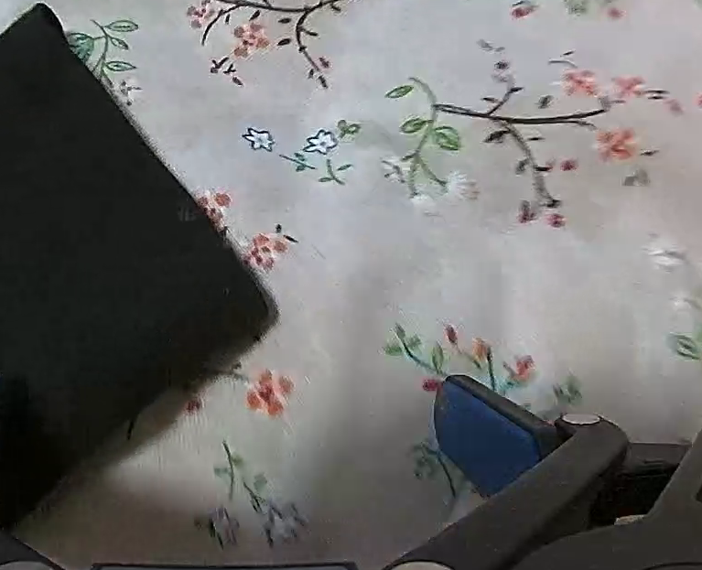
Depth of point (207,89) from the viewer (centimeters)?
I'd say 17 cm.
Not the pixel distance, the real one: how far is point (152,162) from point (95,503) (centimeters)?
Somewhere around 8 cm.
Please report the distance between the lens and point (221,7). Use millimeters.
It's 182 mm away.
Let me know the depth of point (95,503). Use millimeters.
The depth is 136 mm.
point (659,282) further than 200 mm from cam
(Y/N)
N
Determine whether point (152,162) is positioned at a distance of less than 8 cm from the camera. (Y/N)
N
